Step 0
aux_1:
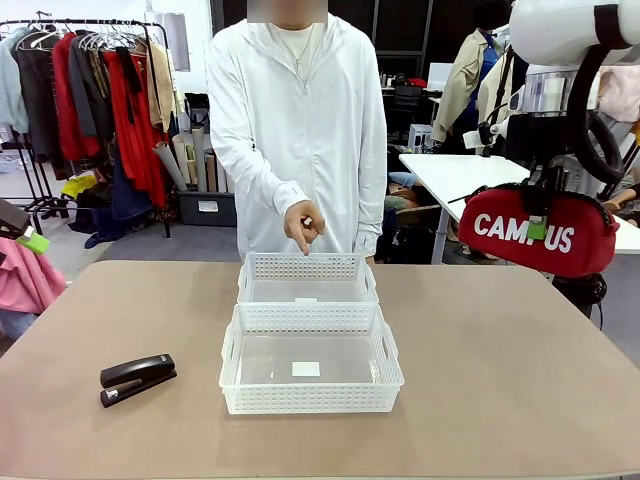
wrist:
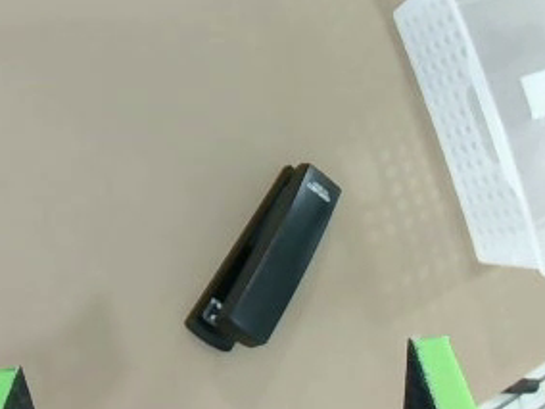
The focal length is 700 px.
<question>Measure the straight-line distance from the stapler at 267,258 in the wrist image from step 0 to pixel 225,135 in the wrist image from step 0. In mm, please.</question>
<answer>89</answer>
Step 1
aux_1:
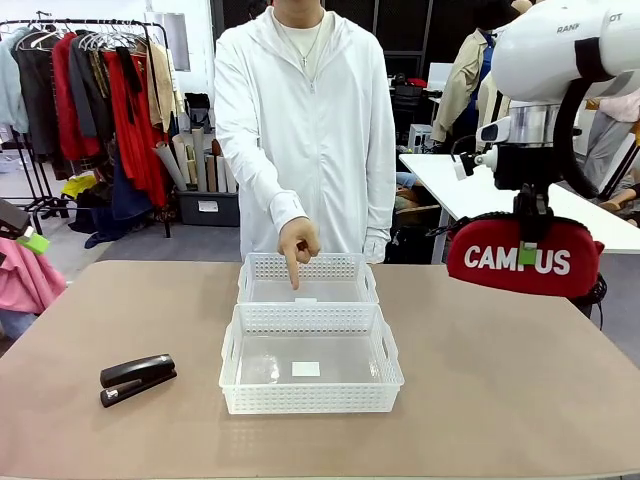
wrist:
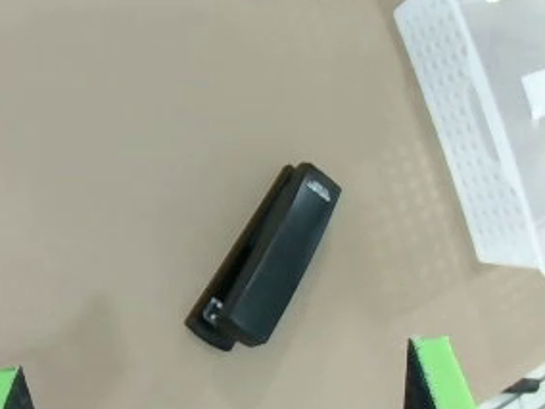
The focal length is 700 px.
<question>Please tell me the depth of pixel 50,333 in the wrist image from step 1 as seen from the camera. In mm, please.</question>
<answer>374</answer>
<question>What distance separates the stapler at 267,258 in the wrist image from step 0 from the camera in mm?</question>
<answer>385</answer>
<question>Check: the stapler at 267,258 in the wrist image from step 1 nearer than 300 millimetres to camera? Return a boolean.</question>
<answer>false</answer>
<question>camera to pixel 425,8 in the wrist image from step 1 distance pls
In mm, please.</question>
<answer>457</answer>
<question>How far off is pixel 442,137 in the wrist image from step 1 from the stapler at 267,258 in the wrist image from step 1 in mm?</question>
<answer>183</answer>
